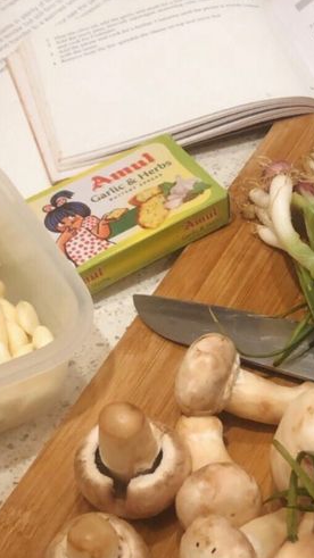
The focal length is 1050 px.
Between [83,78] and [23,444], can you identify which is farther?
[83,78]

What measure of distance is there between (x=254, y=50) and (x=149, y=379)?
0.39 m

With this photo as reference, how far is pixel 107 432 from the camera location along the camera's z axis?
2.21 feet

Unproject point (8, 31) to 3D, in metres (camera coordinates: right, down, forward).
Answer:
(-0.15, -0.26, 1.10)

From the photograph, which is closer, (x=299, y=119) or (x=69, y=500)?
(x=69, y=500)

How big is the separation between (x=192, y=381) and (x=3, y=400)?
134 millimetres

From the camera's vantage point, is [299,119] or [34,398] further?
[299,119]

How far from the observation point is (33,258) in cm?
81

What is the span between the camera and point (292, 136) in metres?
0.98

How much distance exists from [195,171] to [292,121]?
139 millimetres

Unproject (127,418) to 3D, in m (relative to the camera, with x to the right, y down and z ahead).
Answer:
(-0.02, 0.09, 0.67)

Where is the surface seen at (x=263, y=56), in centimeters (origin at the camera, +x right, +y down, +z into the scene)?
(11, -22, 103)

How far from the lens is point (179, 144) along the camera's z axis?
0.98m

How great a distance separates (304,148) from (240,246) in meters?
0.14

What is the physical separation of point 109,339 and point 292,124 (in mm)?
287

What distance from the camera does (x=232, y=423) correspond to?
0.78 m

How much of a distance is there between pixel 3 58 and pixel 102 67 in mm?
108

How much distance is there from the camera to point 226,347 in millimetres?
760

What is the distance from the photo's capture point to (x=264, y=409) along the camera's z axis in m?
0.76

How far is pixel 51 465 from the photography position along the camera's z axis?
2.47ft

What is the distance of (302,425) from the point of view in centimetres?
70
